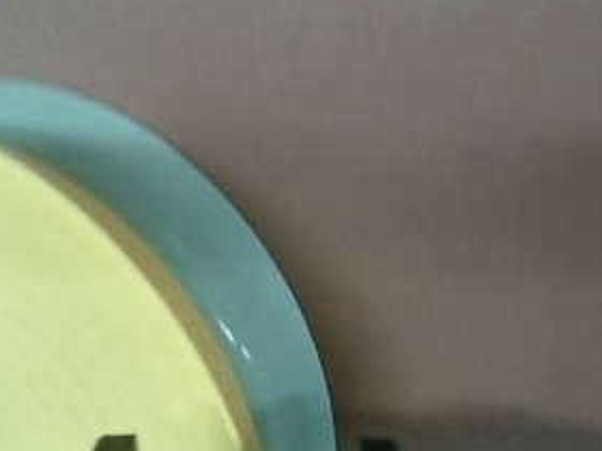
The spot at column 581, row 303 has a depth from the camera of 16.9 cm.
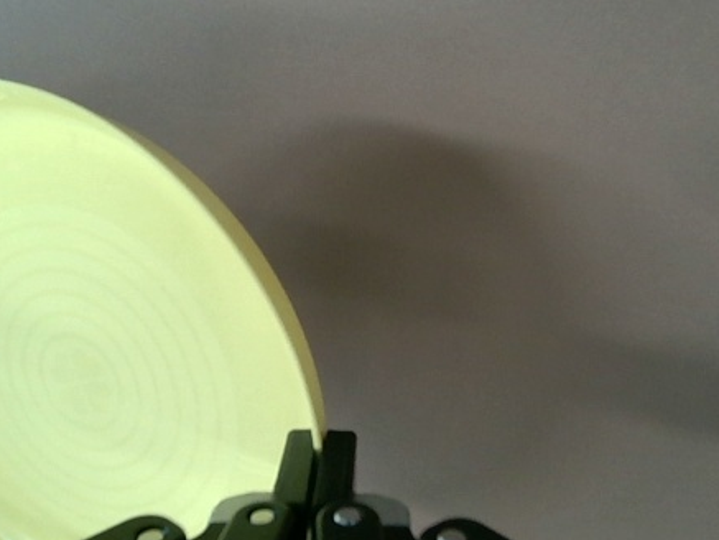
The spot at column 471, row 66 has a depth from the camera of 24.0 cm.
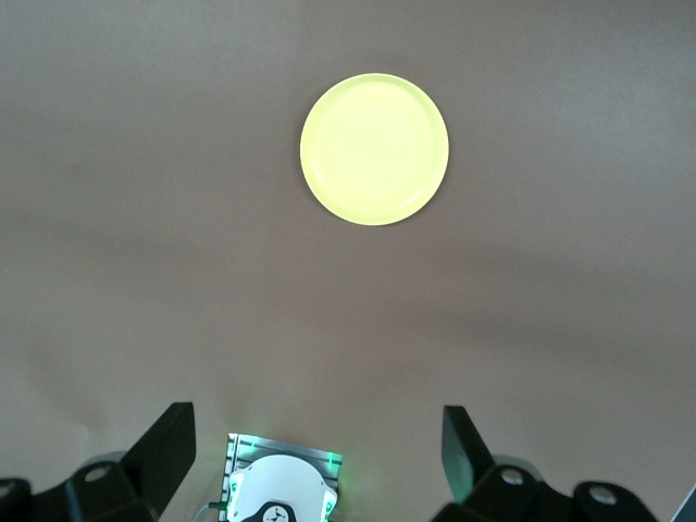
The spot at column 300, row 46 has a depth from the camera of 50.5 cm.
